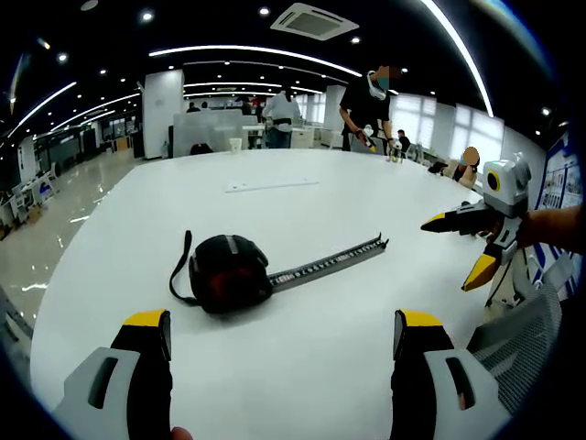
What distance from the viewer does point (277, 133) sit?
8.810 ft

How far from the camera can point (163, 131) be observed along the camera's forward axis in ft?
12.293

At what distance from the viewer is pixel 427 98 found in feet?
11.951

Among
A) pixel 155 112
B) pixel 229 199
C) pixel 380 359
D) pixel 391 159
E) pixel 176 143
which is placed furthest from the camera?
pixel 155 112

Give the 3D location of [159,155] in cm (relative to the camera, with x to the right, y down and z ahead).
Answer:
(-333.3, -177.7, 399.3)

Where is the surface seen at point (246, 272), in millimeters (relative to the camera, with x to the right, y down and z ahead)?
(-41, 48, 184)

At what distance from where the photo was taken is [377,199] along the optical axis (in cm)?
56.6

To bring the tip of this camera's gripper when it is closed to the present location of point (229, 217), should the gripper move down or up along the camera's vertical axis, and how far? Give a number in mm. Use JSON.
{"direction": "up", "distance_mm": 72}

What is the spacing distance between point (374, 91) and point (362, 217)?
130.1 centimetres

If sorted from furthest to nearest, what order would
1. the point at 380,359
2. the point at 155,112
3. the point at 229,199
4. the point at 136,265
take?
the point at 155,112, the point at 229,199, the point at 136,265, the point at 380,359

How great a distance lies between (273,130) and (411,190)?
244.7cm

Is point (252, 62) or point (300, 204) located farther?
point (252, 62)

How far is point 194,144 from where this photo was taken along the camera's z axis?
100.7 centimetres

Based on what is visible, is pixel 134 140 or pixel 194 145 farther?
pixel 134 140

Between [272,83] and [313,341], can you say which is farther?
[272,83]

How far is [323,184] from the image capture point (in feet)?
2.049

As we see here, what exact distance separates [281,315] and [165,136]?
5.318 m

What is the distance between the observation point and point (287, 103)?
8.280ft

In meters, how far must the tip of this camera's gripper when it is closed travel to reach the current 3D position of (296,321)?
0.109

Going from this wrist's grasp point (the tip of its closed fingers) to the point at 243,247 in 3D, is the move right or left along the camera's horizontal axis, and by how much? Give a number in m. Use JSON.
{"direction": "left", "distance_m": 0.049}

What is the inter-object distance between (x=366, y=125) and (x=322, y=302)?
4.872 feet

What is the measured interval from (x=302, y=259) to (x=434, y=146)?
19.424 ft

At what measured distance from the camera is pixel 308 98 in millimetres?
5315

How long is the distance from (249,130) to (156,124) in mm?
2785

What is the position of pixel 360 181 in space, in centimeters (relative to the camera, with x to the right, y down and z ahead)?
(28.2, -16.9, 71.5)

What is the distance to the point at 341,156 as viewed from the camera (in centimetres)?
114.7

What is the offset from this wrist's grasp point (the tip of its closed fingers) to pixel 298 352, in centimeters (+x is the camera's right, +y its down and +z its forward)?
(0.8, 7.8, 5.8)
